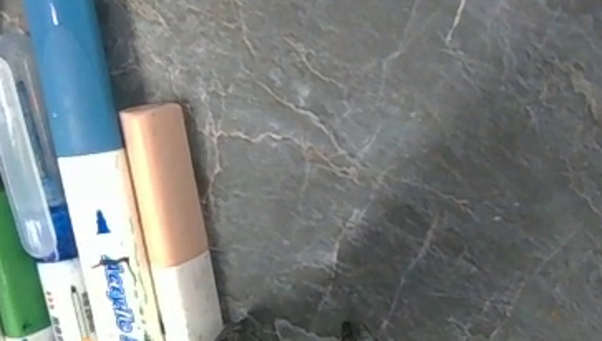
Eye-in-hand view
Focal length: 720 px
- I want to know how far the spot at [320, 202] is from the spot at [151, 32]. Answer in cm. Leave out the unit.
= 4.6
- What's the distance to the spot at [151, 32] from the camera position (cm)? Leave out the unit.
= 14.0
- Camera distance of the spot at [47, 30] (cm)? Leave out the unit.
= 13.1
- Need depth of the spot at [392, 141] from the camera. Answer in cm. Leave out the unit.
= 14.0
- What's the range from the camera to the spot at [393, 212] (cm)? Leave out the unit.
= 14.3
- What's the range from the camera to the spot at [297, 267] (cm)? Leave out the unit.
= 14.7
